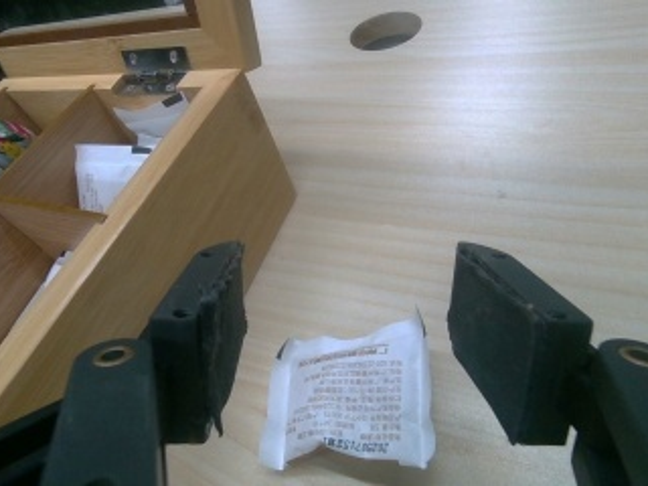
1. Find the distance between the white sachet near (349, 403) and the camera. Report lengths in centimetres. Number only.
14.1
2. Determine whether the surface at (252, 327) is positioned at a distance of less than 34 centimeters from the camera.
Yes.
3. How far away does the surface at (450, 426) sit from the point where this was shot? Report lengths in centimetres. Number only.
14.7
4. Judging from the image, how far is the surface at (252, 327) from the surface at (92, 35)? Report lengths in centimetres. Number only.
15.2
